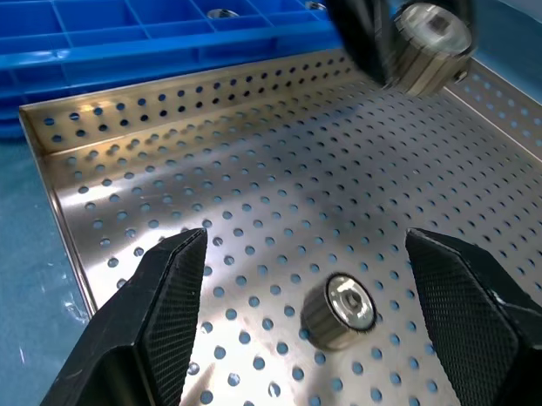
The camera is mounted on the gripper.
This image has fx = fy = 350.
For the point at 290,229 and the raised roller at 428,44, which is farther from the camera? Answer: The point at 290,229.
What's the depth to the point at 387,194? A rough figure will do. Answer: 11 inches.
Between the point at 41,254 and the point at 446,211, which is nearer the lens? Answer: The point at 41,254.
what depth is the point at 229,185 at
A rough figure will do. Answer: 10 inches.
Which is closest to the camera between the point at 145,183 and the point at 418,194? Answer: The point at 145,183.
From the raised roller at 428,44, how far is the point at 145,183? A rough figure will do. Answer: 7 inches.
